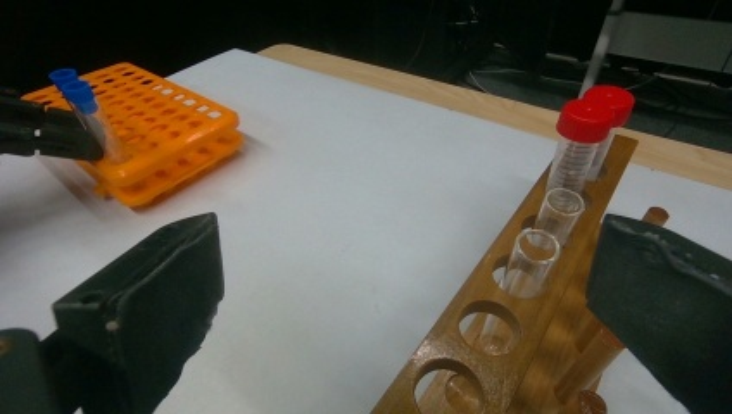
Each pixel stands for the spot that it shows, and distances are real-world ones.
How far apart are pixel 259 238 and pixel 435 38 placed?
144.6 cm

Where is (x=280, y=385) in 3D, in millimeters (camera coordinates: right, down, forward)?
(-48, 102, 212)

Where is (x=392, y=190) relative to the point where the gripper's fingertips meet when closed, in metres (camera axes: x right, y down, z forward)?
(0.015, -0.021, 0.219)

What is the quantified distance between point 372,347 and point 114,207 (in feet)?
0.881

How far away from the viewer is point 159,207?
1.094 ft

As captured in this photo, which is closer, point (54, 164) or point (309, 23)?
point (54, 164)

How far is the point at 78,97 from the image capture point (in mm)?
258

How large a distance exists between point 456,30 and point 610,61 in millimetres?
797

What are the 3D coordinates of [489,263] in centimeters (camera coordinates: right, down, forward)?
(5.3, 2.4, 16.1)

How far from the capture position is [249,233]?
30.3cm

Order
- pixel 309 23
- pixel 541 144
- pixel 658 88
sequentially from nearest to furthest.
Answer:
pixel 541 144
pixel 309 23
pixel 658 88

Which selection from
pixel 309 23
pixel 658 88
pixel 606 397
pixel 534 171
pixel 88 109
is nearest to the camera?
pixel 606 397

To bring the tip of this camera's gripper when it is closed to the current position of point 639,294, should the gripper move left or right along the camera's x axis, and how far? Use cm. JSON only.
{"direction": "right", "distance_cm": 4.3}

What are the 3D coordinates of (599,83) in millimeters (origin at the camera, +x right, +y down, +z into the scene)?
(1071, -562, 1700)

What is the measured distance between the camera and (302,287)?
0.261 metres

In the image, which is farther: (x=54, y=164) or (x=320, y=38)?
(x=320, y=38)

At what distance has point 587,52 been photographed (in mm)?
1834

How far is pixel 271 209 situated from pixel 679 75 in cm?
208.0

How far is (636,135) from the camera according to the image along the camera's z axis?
1.315 ft

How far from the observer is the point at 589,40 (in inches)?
70.57

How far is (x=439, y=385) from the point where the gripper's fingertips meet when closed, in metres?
0.121

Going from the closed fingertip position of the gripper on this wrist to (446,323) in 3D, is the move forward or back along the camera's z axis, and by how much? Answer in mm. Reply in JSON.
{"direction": "forward", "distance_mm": 29}

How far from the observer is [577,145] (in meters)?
0.163

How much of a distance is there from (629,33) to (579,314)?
155.5 centimetres

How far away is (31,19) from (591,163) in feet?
3.547

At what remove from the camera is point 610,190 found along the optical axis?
191mm

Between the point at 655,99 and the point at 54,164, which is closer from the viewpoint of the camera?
the point at 54,164
